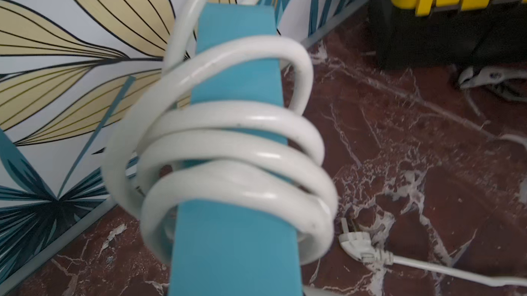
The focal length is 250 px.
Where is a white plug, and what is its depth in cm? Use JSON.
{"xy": [355, 242], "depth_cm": 31.7}
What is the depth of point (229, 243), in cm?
6.2
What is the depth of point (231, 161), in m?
0.07
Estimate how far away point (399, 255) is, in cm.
30.4
